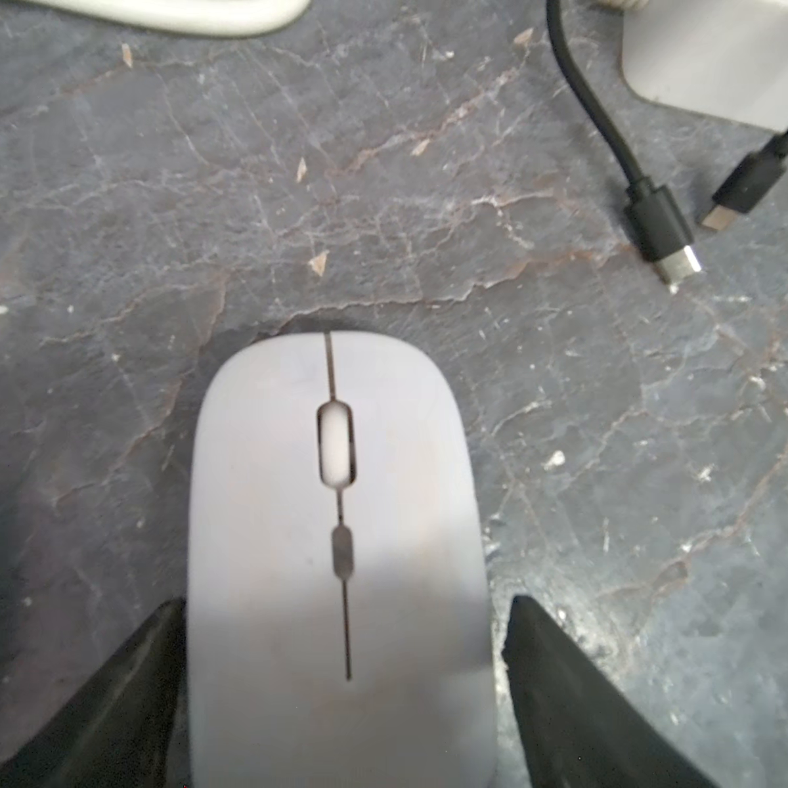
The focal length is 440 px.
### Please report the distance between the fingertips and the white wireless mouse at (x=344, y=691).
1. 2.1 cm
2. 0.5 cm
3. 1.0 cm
1. 2.1 cm

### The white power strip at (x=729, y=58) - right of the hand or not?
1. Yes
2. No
1. Yes

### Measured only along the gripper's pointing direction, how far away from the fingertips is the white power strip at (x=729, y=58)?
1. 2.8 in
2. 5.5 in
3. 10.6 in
1. 2.8 in

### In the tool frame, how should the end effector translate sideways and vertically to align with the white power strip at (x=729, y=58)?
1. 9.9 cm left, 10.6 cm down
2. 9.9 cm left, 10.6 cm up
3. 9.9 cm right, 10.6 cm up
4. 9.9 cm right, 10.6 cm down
3. 9.9 cm right, 10.6 cm up

